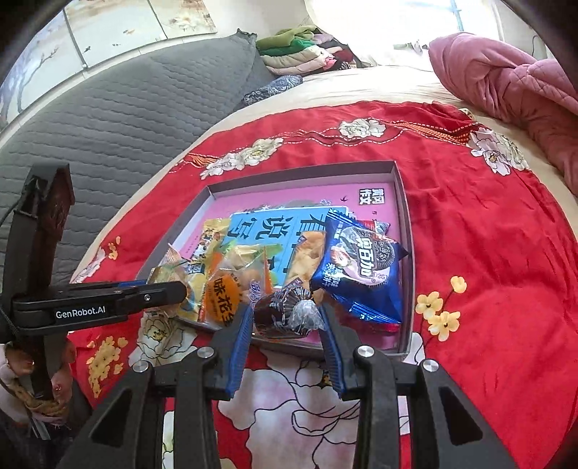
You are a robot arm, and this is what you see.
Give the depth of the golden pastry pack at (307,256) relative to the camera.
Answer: 17.6 centimeters
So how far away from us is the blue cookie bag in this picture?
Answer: 12.9 centimeters
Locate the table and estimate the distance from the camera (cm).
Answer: I can't spot any table.
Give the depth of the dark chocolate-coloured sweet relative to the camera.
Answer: 10.9 centimeters
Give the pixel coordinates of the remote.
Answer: This photo doesn't show any remote.
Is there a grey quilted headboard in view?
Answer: Yes
